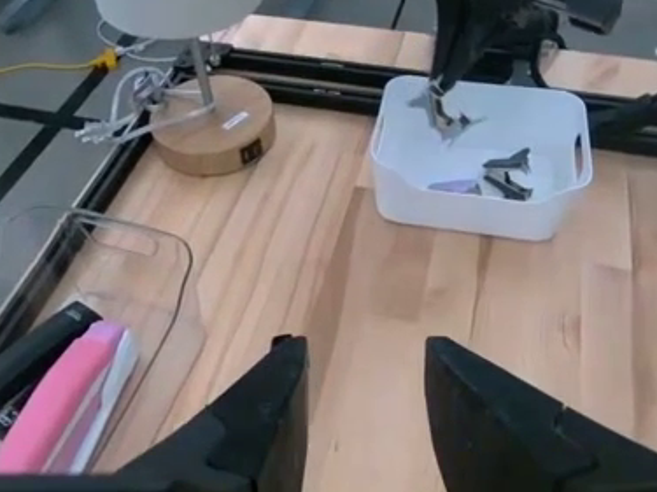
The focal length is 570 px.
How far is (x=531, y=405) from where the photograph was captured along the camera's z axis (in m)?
0.076

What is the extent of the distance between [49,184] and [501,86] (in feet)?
5.470

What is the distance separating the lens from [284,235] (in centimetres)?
57.2

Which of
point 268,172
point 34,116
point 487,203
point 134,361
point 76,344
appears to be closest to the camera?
point 76,344

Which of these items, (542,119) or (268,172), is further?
(268,172)

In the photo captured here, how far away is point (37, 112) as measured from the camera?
2.078m

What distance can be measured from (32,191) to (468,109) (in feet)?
5.409

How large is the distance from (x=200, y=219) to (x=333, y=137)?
0.186 meters

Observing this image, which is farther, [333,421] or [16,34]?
[16,34]

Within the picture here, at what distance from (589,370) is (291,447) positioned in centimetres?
45.4

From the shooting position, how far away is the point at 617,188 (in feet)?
1.966

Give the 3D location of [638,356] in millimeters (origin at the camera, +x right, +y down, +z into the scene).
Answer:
(262, 93, 477)

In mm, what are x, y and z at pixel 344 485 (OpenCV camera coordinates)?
(12, 179, 416)

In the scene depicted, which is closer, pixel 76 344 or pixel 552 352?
pixel 76 344

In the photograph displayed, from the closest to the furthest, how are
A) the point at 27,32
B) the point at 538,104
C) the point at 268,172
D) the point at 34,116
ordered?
the point at 538,104, the point at 268,172, the point at 34,116, the point at 27,32

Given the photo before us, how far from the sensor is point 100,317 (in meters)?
0.475

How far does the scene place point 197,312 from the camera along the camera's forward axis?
514mm

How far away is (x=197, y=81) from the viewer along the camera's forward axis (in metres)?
0.676

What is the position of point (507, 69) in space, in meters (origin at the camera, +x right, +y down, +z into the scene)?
(0.188, -0.186, 0.607)

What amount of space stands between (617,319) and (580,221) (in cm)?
11.5

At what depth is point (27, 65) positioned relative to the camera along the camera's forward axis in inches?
89.52

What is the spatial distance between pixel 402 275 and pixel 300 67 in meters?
0.330

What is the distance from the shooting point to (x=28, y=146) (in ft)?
6.444
